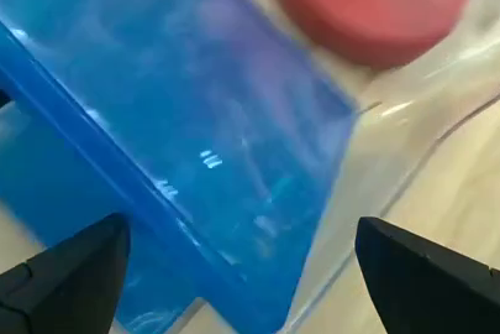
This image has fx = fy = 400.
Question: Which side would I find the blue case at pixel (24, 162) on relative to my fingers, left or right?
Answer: left

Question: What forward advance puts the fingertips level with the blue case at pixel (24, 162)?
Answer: 0.073 meters

